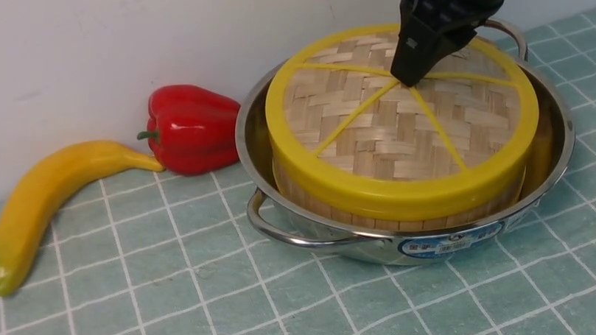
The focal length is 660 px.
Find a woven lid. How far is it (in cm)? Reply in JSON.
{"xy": [404, 152], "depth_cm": 48.0}
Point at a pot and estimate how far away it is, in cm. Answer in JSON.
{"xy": [319, 235], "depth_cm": 49.9}
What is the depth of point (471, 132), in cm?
49.6
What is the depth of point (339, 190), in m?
0.473
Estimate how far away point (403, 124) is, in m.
0.493
